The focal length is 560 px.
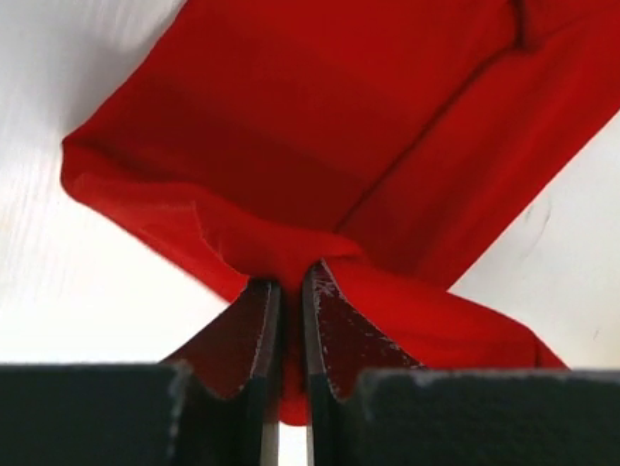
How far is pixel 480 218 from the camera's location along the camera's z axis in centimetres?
31.0

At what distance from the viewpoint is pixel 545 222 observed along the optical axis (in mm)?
348

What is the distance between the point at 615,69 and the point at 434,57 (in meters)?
0.116

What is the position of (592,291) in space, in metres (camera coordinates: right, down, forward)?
(0.199, 0.041, 0.394)

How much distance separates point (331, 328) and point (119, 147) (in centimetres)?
17.2

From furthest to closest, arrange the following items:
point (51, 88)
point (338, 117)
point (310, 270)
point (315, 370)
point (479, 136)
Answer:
1. point (479, 136)
2. point (338, 117)
3. point (51, 88)
4. point (310, 270)
5. point (315, 370)

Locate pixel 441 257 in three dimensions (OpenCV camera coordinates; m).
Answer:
(0.073, 0.013, 0.311)

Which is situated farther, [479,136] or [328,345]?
[479,136]

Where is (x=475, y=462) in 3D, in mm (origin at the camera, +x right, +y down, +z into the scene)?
(9, 13, 31)

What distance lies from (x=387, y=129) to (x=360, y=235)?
0.187ft

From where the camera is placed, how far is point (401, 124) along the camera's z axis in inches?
10.71

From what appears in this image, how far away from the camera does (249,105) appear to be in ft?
0.792

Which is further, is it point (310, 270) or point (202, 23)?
point (202, 23)

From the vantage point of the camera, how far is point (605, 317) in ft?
1.353

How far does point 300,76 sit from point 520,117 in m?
0.124

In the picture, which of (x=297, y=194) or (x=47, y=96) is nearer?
(x=47, y=96)

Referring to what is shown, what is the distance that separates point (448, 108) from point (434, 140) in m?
0.018

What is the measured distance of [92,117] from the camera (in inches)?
8.87

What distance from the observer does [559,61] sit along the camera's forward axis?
284 mm

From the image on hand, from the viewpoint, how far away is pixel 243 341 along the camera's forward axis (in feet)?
0.290

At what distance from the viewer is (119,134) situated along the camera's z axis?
0.761 ft

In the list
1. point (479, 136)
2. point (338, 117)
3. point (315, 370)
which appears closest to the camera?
point (315, 370)

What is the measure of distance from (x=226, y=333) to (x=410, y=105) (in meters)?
0.204
